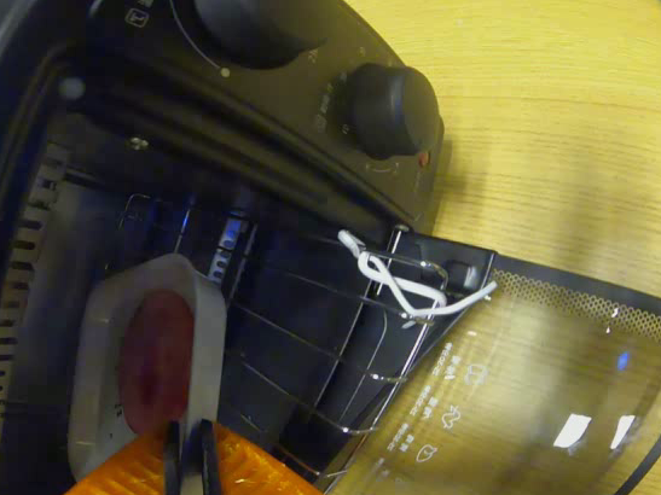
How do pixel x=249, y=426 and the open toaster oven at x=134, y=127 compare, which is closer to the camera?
open toaster oven at x=134, y=127
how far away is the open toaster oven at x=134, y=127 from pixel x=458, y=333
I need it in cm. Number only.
16.8
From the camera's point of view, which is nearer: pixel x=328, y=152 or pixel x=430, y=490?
pixel x=328, y=152
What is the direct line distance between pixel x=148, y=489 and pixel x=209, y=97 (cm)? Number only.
11.9
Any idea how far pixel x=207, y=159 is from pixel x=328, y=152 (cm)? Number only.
3.8
